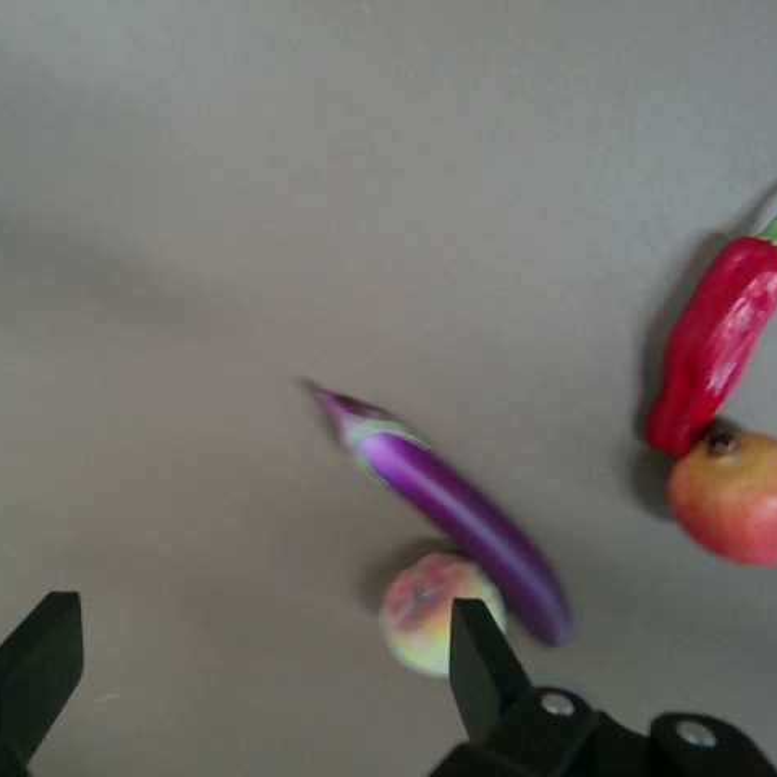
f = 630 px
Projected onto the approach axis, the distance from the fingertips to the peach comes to 23.7 centimeters.
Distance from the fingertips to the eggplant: 25.0 centimeters.
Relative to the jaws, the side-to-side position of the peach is 8.8 centimeters to the right.
